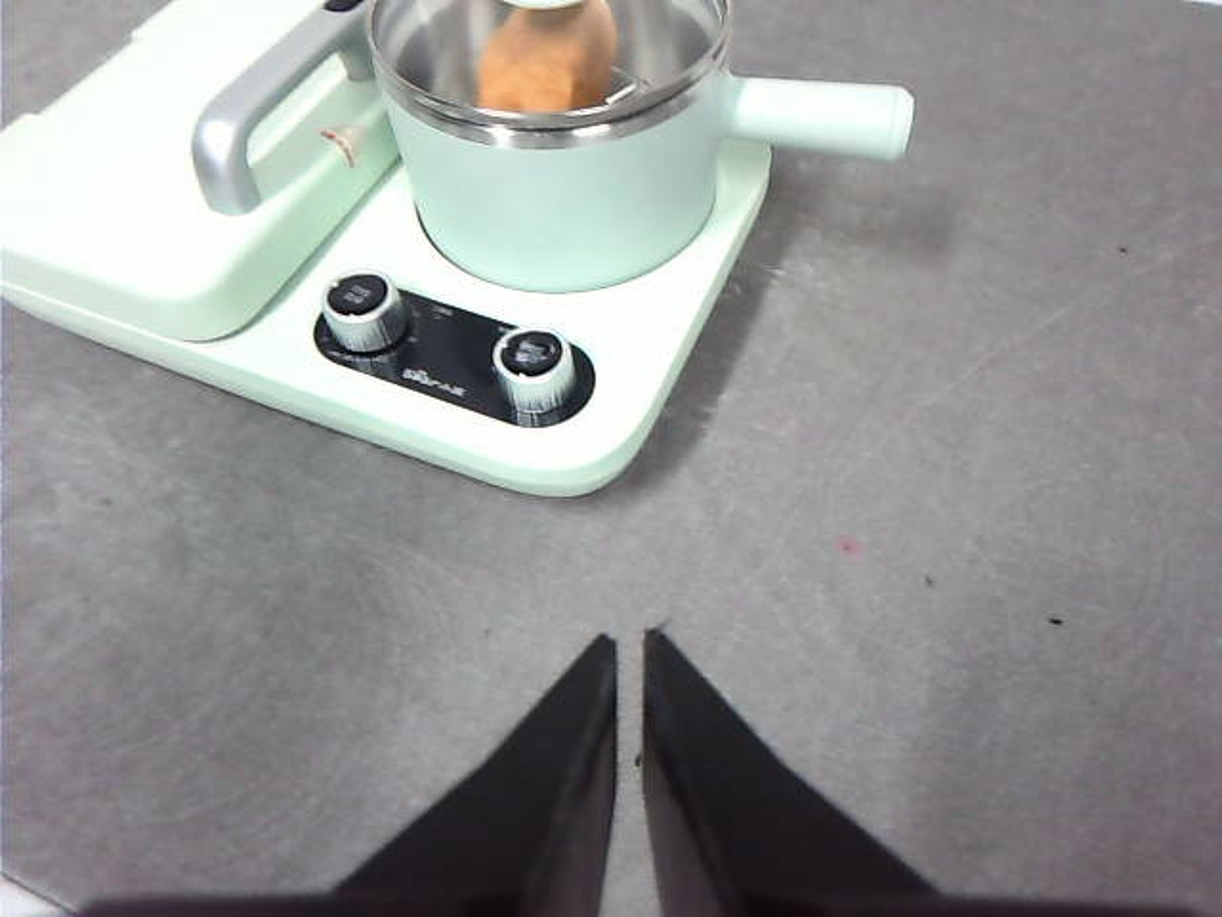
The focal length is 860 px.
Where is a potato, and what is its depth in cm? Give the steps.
Location: (545, 54)
Edge pixels: (482, 56), (617, 56)
Span in pixels = 617 - 482 = 135 px
True span ≈ 6.0 cm
Distance from the camera = focal length · true span / span in pixels = 860 · 6.0 / 135 = 38.2 cm
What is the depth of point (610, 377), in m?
0.378
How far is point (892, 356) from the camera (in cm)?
45.1
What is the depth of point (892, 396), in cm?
43.6
